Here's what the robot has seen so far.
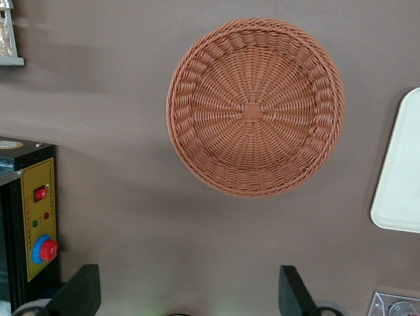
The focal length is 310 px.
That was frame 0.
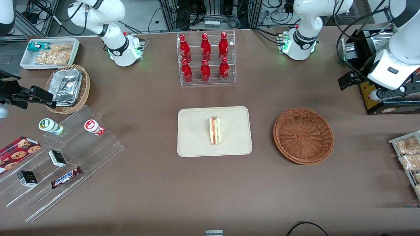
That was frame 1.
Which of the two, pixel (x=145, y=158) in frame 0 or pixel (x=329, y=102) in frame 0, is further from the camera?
pixel (x=145, y=158) in frame 0
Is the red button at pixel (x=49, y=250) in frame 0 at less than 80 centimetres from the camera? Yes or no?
yes
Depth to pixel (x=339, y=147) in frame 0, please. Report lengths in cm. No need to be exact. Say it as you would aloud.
fifty-six centimetres
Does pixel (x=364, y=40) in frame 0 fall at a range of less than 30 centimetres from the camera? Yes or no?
no
